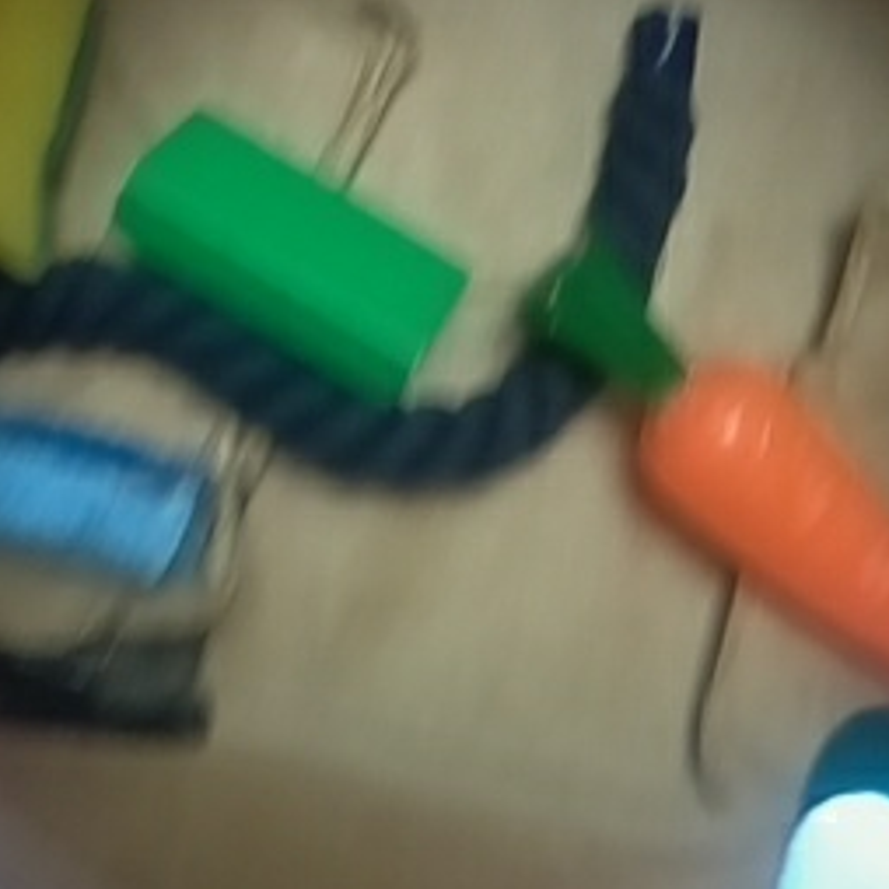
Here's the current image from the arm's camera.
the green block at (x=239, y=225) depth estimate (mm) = 203
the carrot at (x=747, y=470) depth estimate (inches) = 7.9
